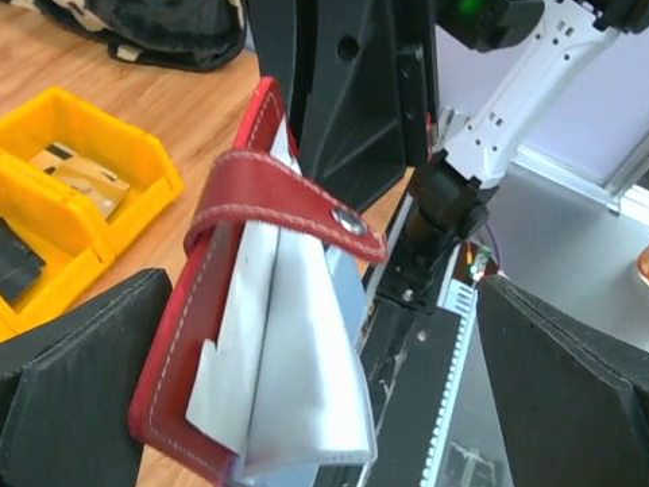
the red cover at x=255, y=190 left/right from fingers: left 1.4 centimetres
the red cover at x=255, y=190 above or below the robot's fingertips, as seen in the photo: above
